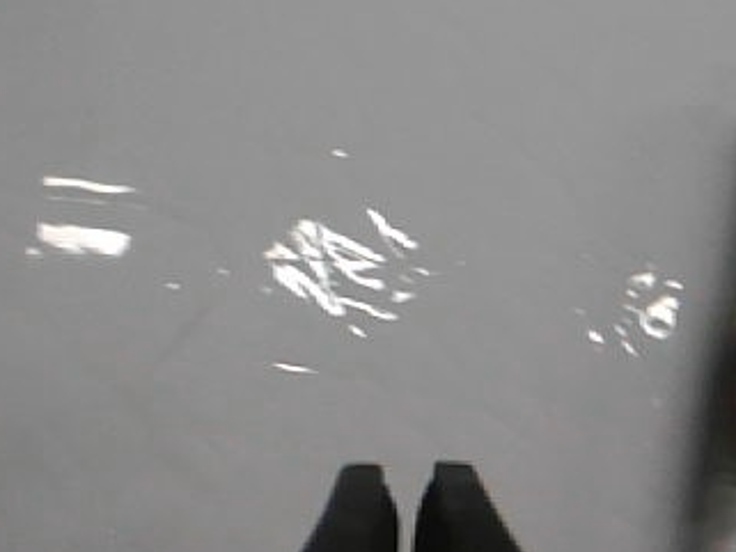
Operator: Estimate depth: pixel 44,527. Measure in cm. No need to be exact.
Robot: 20 centimeters
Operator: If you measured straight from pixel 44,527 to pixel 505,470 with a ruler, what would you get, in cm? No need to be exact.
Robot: 9 centimeters
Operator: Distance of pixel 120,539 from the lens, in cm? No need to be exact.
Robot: 20 centimeters
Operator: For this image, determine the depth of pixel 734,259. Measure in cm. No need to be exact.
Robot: 24 centimeters
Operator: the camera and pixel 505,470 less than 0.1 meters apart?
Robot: no
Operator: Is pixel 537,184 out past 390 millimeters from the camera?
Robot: no
